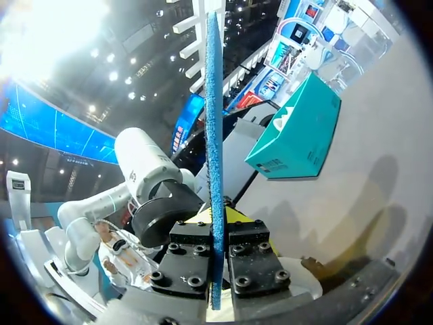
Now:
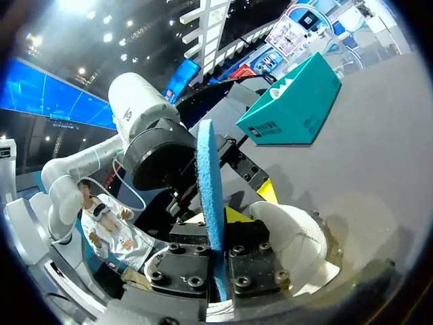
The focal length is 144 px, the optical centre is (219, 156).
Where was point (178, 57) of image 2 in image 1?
[184, 93]
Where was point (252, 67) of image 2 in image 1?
[256, 93]
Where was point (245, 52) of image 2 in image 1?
[247, 79]
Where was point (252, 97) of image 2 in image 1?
[257, 130]
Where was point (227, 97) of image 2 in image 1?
[235, 131]
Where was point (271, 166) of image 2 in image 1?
[281, 202]
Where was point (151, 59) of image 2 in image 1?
[158, 96]
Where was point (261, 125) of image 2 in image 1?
[267, 162]
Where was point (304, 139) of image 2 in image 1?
[310, 172]
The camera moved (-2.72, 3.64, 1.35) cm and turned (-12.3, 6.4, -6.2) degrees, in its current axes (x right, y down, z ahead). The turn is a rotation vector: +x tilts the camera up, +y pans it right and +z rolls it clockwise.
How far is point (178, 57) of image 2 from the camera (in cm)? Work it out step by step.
Match in image 1: (184, 93)
Lens distortion: too large to triangulate
Depth ≈ 524.6 cm
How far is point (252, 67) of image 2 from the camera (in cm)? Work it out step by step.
Match in image 1: (256, 93)
Lens distortion: too large to triangulate
Depth ≈ 608.2 cm
